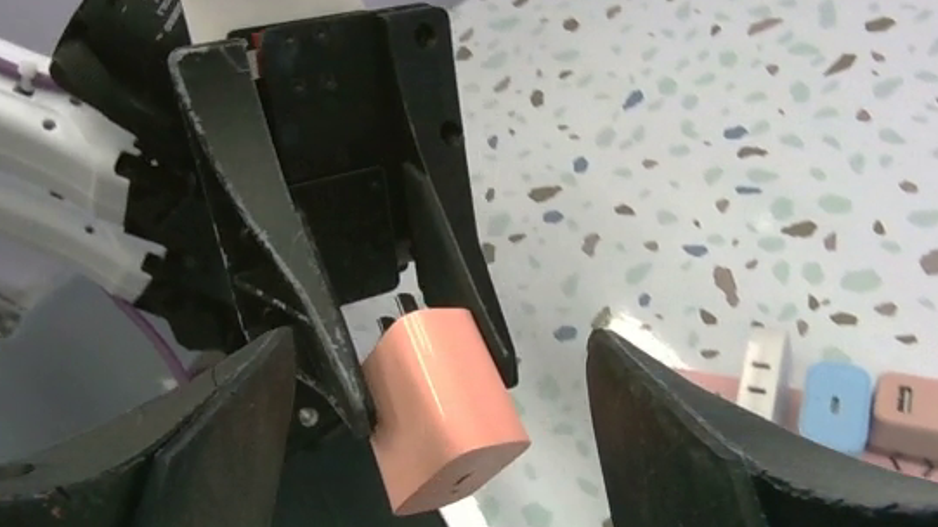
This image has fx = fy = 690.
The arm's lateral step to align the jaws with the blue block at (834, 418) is 17.8 centimeters right.
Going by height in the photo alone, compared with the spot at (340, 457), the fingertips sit higher.
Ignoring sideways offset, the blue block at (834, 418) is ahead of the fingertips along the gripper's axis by 6.2 centimeters.
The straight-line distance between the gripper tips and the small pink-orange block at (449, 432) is 2.8 centimeters.
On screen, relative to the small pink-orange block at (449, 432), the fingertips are higher.
